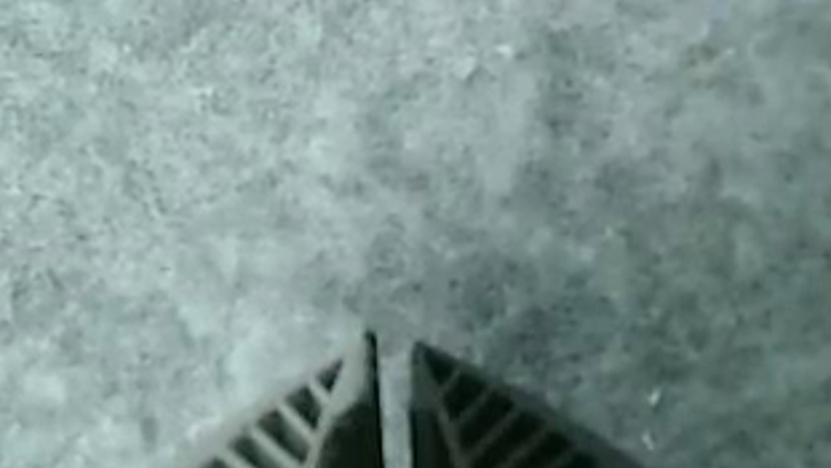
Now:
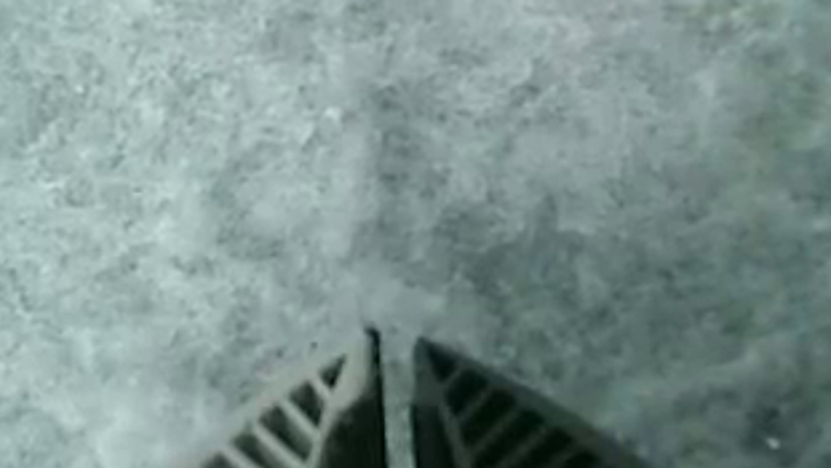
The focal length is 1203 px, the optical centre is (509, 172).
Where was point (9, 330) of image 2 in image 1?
[142, 230]
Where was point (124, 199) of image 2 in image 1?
[272, 113]
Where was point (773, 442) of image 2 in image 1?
out of view
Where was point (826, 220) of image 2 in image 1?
out of view
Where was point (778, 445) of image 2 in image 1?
out of view
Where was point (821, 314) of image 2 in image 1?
out of view
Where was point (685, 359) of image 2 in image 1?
out of view
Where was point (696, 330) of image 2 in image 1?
out of view
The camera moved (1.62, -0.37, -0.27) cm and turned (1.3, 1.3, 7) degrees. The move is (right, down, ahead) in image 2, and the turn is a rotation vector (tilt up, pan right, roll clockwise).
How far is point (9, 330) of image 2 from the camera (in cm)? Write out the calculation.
In image 1: (142, 230)
Lens distortion: small
With the camera's turn undone = (142, 230) rotated by (-1.3, -1.3, -7) degrees = (123, 304)
Shift in x = 123 - 9 = 114 px
Pixels from centre = 123 - 509 = -386 px
Depth = (focal length * move right - pixels from centre * move ahead) / shift = (1203 * 1.62 - (-386) * (-0.27)) / 114 = (1948.86 - 104.22) / 114 = 1844.64 / 114 = 16.2 cm
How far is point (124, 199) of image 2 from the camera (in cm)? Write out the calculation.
In image 1: (272, 113)
Lens distortion: small
With the camera's turn undone = (272, 113) rotated by (-1.3, -1.3, -7) degrees = (240, 171)
Shift in x = 240 - 124 = 116 px
Pixels from centre = 240 - 509 = -269 px
Depth = (focal length * move right - pixels from centre * move ahead) / shift = (1203 * 1.62 - (-269) * (-0.27)) / 116 = (1948.86 - 72.63) / 116 = 1876.23 / 116 = 16.2 cm
